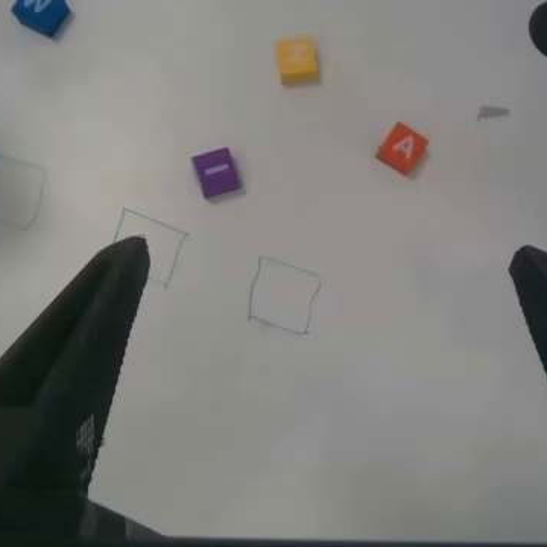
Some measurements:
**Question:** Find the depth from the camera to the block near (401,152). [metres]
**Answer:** 0.386 m.

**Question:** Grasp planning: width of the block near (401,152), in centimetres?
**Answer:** 3.1 cm.

